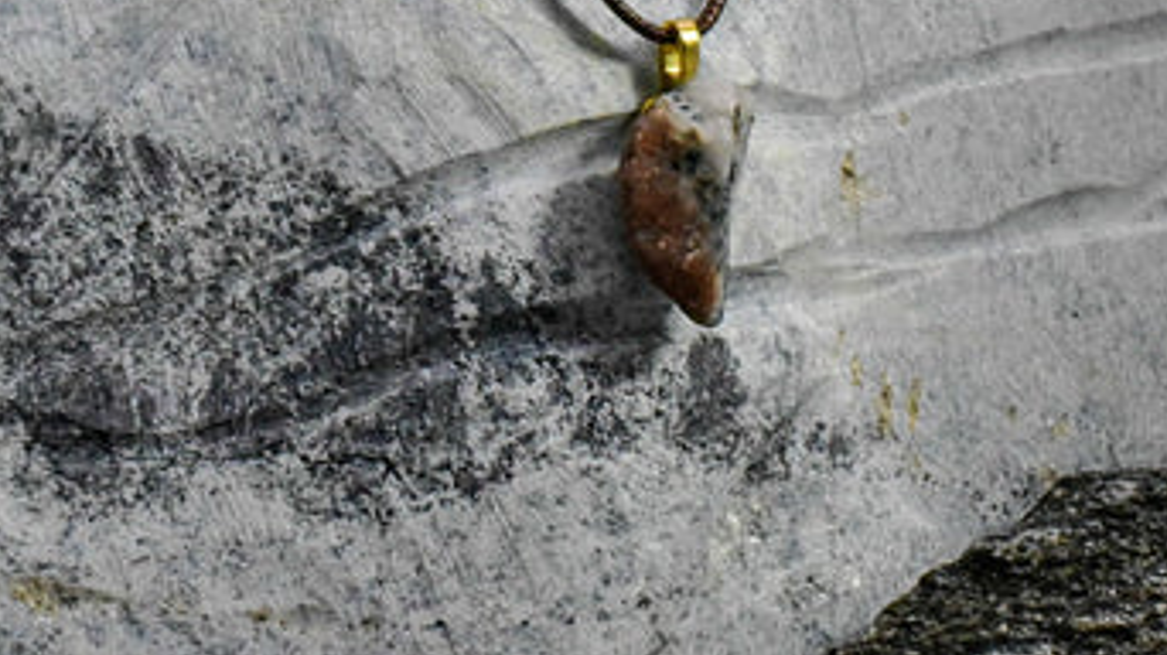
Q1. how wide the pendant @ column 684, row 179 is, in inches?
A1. 0.5 in.

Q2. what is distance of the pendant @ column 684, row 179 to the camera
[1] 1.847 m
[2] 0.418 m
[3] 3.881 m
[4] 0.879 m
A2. [2]

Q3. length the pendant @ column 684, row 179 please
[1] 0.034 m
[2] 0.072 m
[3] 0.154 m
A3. [1]

